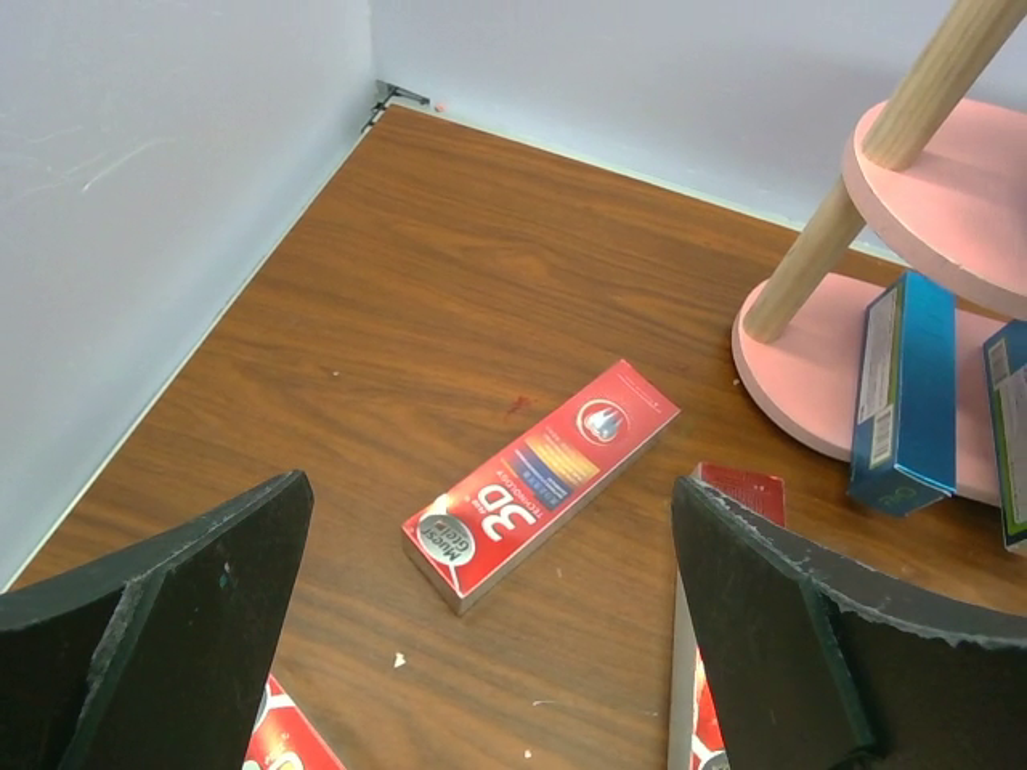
For a two-finger grasp, how wide is the red carton at (478, 528) (mm)? Approx. 60 millimeters
In this picture, how far from the camera is the blue toothpaste carton at (904, 433) (mm)? Approx. 395 millimeters
The red carton at (478, 528) — real length (mm)? Approx. 195 millimeters
